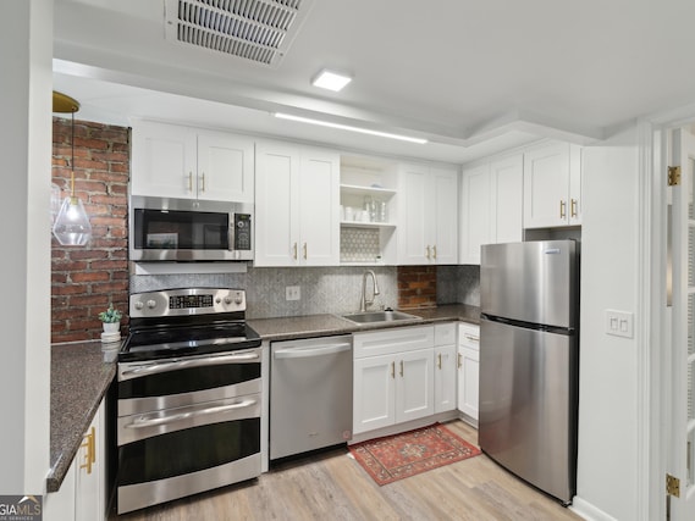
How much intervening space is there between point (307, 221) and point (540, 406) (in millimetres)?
2011

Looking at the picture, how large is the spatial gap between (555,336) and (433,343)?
103cm

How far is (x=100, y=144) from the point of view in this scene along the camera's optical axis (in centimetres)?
238

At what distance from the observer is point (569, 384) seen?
208cm

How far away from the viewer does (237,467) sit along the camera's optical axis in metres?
2.21

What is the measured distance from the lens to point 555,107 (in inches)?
69.9

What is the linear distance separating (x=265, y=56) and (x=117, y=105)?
4.09 feet

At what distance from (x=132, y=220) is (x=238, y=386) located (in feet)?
4.01

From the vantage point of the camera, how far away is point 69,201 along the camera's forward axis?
196 cm

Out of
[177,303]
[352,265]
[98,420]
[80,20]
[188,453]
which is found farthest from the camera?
[352,265]

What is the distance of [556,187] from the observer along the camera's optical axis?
2.49 metres

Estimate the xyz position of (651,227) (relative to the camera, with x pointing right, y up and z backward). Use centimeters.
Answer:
(154, 17, -179)

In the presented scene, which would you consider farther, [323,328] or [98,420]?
[323,328]

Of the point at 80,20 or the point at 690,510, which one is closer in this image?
the point at 80,20

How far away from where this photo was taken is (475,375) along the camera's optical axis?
9.44ft

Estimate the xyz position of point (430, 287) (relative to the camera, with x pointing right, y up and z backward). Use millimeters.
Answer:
(860, -277, -3686)

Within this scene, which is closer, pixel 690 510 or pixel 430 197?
pixel 690 510

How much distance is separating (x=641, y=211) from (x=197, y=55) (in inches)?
86.5

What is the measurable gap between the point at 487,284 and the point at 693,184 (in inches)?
49.0

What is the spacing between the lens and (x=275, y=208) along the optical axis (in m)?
2.67

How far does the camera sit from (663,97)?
163 cm

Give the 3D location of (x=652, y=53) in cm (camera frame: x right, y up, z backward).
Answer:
(112, 76, -129)

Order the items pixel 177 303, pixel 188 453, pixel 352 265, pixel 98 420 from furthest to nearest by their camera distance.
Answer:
pixel 352 265
pixel 177 303
pixel 188 453
pixel 98 420
